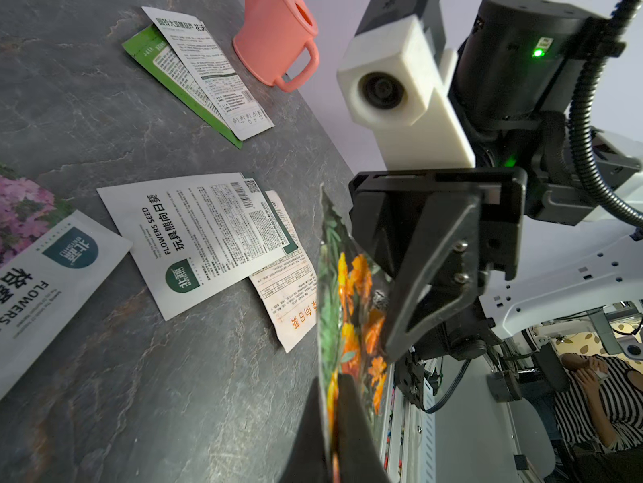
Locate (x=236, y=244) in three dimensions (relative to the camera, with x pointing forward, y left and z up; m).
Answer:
(0.294, 0.091, -0.004)

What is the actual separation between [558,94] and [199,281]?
11.14 inches

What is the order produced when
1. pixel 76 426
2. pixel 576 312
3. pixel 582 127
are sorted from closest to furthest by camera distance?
pixel 582 127
pixel 76 426
pixel 576 312

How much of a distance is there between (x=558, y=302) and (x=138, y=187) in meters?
0.49

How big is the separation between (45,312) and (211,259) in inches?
4.60

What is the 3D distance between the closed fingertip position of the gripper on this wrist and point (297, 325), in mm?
218

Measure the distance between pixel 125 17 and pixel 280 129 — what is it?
0.747 ft

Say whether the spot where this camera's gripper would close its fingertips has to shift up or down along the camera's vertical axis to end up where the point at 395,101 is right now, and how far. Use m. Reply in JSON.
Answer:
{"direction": "up", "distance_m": 0.102}

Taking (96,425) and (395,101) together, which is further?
(96,425)

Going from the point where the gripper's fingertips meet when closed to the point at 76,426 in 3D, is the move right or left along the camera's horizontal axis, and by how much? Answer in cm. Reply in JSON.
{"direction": "left", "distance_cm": 14.1}

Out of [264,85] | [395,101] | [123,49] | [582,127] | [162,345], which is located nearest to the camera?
[395,101]

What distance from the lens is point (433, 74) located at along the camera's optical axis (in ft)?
0.35

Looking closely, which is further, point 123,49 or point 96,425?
point 123,49

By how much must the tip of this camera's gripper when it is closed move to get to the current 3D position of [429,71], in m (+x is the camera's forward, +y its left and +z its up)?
(0.008, -0.040, 0.111)

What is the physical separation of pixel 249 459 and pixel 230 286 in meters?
0.13

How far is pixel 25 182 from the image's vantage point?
0.18 metres

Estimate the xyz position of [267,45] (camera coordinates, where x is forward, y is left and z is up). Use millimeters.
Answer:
(445, 89, 302)

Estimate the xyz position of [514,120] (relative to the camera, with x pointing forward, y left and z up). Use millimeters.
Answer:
(154, -111, 65)

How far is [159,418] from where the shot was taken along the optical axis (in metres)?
0.19

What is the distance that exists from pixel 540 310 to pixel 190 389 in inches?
16.21

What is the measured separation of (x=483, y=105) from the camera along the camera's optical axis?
15.4 cm

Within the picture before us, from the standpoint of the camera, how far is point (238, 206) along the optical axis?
12.53 inches

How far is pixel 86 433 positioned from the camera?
159 millimetres

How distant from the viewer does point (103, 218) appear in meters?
0.21

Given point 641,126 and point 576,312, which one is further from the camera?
point 641,126

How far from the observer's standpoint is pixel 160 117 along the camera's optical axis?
28.8cm

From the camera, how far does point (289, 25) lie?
423 millimetres
